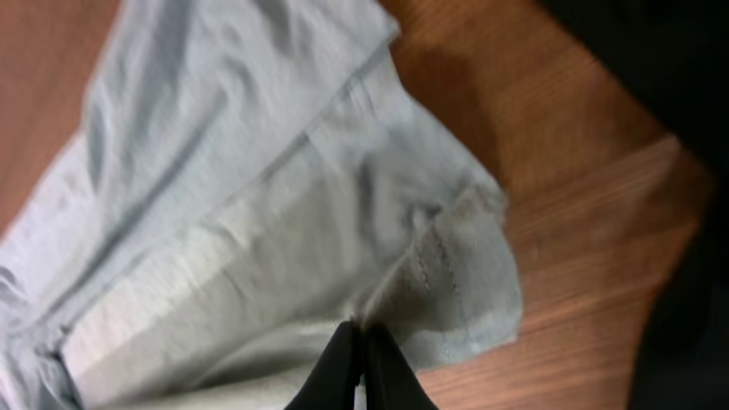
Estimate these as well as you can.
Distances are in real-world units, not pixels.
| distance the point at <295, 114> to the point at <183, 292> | 6.4 inches |
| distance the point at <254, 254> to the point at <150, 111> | 4.2 inches |
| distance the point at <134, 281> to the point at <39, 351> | 8.7 inches |
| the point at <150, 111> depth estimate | 8.6 inches |
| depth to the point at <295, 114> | 7.2 inches |
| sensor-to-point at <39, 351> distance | 15.4 inches |
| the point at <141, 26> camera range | 8.1 inches |
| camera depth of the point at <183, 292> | 10.3 inches |
